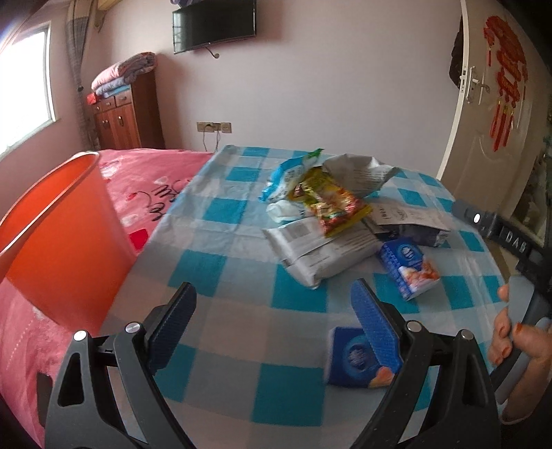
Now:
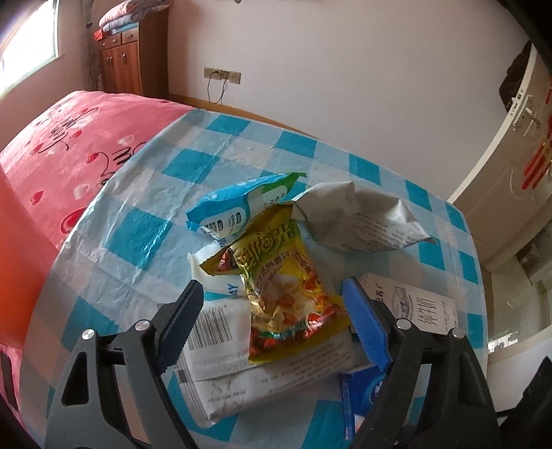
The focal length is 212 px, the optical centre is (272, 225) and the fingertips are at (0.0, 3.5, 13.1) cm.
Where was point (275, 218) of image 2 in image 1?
[315, 172]
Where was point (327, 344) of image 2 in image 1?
[362, 232]
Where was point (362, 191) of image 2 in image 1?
[352, 156]
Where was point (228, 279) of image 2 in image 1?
[299, 207]
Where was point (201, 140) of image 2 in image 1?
[243, 161]
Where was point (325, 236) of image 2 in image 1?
[341, 185]
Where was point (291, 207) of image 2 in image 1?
[320, 167]
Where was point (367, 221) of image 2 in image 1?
[360, 172]
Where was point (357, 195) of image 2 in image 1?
[350, 159]
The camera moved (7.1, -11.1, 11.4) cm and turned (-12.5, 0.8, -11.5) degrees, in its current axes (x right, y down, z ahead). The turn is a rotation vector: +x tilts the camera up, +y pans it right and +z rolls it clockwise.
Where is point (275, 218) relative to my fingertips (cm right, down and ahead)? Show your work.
Match in image 1: (315, 172)
Lens distortion: small
Without the rotation = (315, 172) rotated by (12.5, -0.8, 11.5) degrees = (330, 130)
Shift in y = 130 − 218 = -88 px
Pixels from centre = 130 − 225 = -95 px
Depth = (focal length × move down − pixels from centre × move ahead) / shift = (212 × (-11.1) − (-95) × 11.4) / (-88) = (-2353.2 − (-1083)) / (-88) = -1270.2 / (-88) = 14.4 cm
Right of the camera = (x − centre x) × depth / focal length = (275 − 272) × 14.4 / 212 = 0.2 cm
Down from the camera = (y − centre y) × depth / focal length = (218 − 225) × 14.4 / 212 = -0.5 cm
Offset = (right, down, depth) − fingertips = (0.2, -0.5, 14.4) − (0.0, 3.5, 13.1) = (0.2, -4.0, 1.3) cm
Between the fingers? no
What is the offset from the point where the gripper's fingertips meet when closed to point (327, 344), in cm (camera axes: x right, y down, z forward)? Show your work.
Match in image 1: (362, 232)
Lens distortion: too large to triangulate
Estimated depth ≈ 13.6 cm
Right of the camera ≈ 4.1 cm
Down from the camera ≈ 8.8 cm
Offset = (right, down, depth) − fingertips = (4.1, 8.8, 13.6) − (0.0, 3.5, 13.1) = (4.1, 5.3, 0.5) cm
Between the fingers? no
